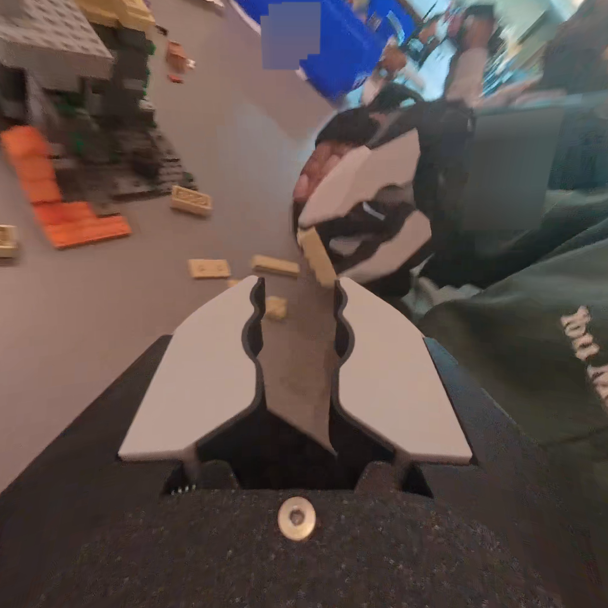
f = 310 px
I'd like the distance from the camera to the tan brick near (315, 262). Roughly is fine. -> about 18 cm
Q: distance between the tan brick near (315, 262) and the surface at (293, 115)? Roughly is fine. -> about 40 cm
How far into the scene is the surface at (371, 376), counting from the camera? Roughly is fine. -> about 8 cm
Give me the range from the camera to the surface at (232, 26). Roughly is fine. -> about 50 cm
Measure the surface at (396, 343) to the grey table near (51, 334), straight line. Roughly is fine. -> about 19 cm
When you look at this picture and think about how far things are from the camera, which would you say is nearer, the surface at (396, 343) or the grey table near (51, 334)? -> the surface at (396, 343)
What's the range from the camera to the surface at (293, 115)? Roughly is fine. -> about 48 cm
